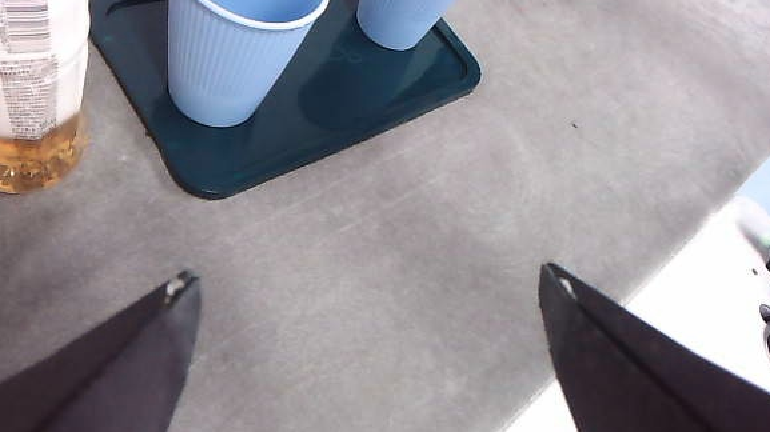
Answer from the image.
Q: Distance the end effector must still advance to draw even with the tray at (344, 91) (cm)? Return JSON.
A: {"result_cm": 31.9}
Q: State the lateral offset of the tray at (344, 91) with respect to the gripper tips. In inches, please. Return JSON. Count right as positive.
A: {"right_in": -0.8}
